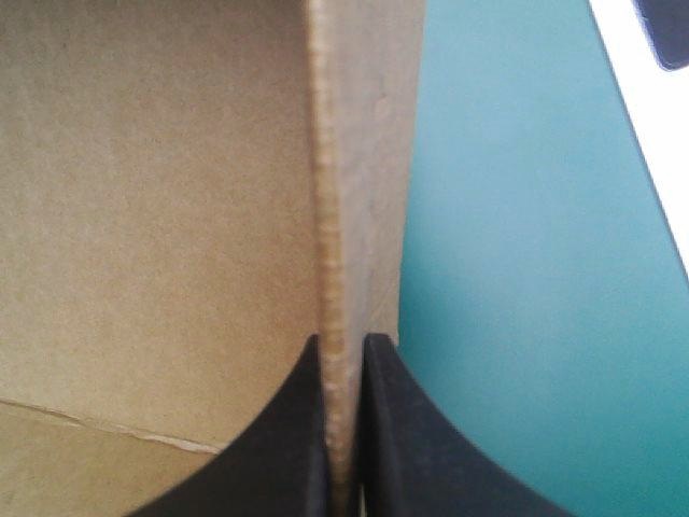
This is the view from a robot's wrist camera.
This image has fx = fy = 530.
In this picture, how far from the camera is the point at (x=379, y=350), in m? 0.11 m, roughly.
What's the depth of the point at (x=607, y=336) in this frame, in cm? 26 cm or so.
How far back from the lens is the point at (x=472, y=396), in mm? About 265 mm from the camera.
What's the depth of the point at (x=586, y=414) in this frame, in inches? That's 10 in.
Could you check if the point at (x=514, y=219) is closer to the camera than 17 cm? No
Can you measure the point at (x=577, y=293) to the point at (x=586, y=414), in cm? Approximately 6 cm.
